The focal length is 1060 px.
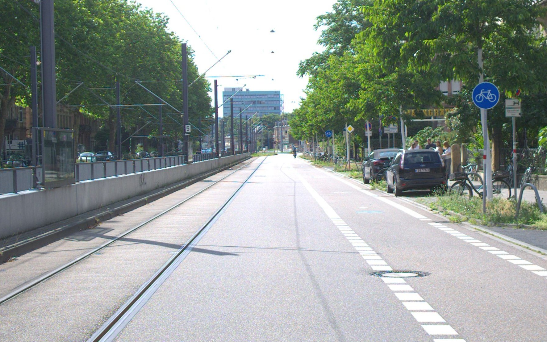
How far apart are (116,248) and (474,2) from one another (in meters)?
11.6

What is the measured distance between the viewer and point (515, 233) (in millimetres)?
19111

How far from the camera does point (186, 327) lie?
9.32 meters

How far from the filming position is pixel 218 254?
15778mm

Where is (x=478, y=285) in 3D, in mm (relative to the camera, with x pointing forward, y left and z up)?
(12208, -2368, -1309)

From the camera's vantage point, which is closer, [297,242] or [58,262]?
[58,262]

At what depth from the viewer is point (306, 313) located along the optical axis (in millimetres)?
10007

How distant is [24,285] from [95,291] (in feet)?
3.99

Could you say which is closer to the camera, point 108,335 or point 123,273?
point 108,335

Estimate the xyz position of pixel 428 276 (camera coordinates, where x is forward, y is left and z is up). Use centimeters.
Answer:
(1316, -193, -130)

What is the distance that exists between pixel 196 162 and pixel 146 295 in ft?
139

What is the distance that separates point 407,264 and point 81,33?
212 feet

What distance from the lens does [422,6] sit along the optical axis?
80.0 ft

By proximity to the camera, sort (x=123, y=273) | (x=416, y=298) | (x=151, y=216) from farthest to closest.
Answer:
(x=151, y=216) > (x=123, y=273) > (x=416, y=298)

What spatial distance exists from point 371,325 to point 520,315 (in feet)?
4.95

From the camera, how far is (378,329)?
9.21 metres

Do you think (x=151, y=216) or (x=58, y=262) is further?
(x=151, y=216)

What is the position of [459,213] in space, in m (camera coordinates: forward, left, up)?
(24.92, -4.39, -0.99)

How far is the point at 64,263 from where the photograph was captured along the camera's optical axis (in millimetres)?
14711

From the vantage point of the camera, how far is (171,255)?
1567 centimetres

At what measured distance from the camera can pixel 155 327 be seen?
9265 millimetres

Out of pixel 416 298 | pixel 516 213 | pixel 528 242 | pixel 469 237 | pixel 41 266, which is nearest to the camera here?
pixel 416 298

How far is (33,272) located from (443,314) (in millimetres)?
5970
